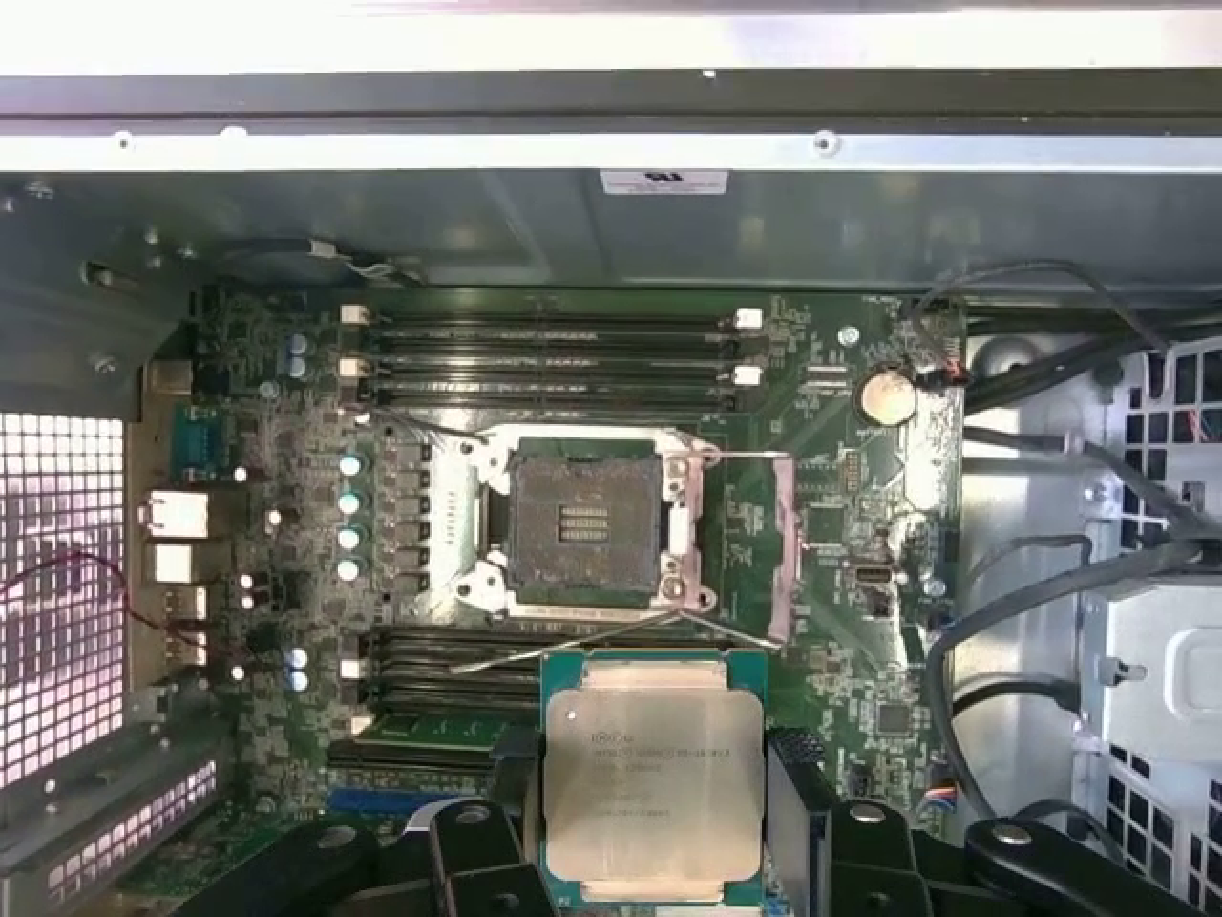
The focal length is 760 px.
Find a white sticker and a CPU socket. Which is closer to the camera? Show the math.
White sticker: at (694, 186), depth ≈ 18.6 cm
CPU socket: at (596, 507), depth ≈ 29.5 cm
Comparison: 18.6 < 29.5
Closer: white sticker
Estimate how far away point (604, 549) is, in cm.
29.5
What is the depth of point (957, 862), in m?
0.104
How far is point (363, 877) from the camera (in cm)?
9.6
